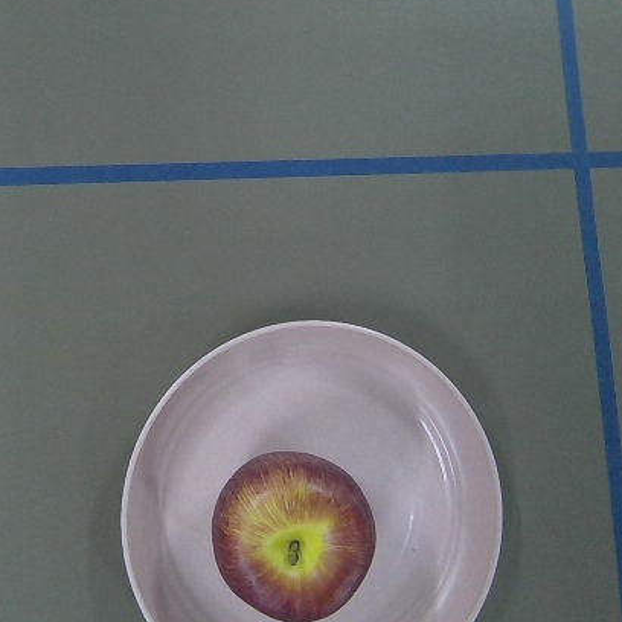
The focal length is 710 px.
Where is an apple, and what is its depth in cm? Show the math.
Position in the image: (291, 519)
Edge pixels: (220, 493), (364, 576)
Apparent size = √((364 - 220)² + (576 - 493)²) = 166 px
Physical size ≈ 7.6 cm
Depth = focal length × physical size / apparent size = 710 × 7.6 / 166 = 32.5 cm
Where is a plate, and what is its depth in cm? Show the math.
Position in the image: (336, 391)
Edge pixels: (124, 496), (500, 496)
Apparent size = 500 - 124 = 376 px
Physical size ≈ 20.2 cm
Depth = focal length × physical size / apparent size = 710 × 20.2 / 376 = 38.1 cm
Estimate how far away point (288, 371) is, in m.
0.394
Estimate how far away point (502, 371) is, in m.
0.415
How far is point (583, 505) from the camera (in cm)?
41.2
